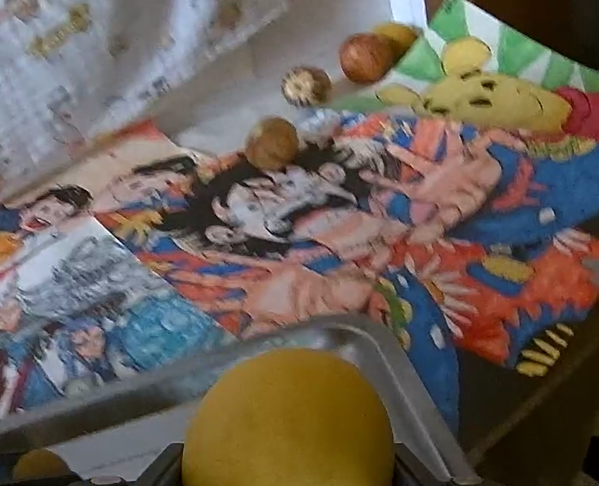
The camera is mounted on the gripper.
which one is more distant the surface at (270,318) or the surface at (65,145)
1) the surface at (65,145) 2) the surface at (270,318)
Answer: 1
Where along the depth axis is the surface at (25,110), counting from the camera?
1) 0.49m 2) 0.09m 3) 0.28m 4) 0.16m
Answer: 1
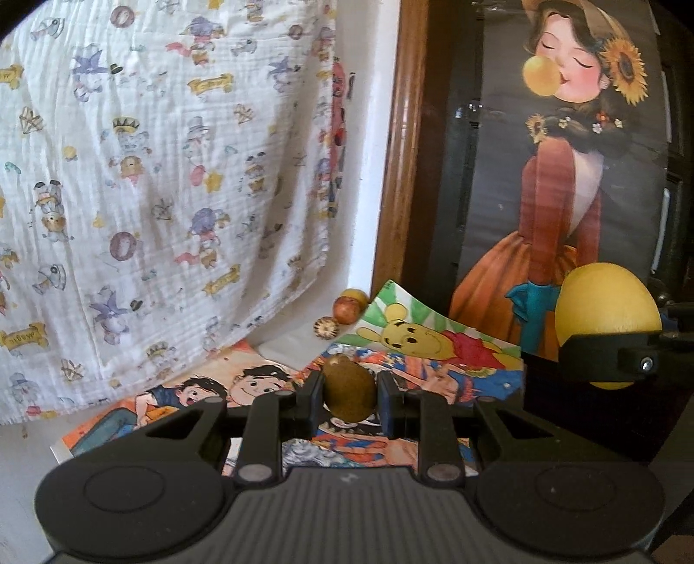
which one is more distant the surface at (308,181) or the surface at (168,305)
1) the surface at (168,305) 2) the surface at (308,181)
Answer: 2
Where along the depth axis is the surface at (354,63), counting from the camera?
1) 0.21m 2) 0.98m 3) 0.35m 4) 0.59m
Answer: 4
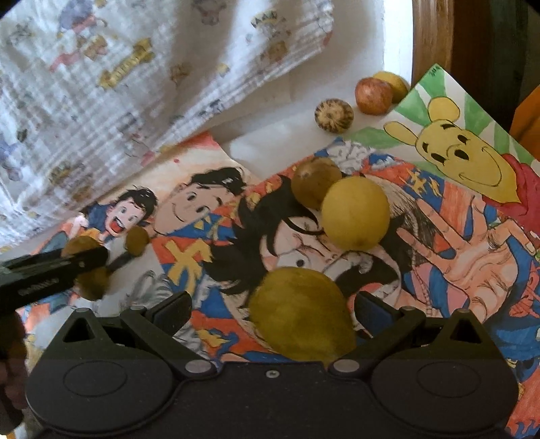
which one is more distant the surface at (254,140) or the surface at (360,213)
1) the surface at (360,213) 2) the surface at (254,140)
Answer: 2
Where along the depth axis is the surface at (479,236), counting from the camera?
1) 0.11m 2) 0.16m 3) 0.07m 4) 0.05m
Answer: 2
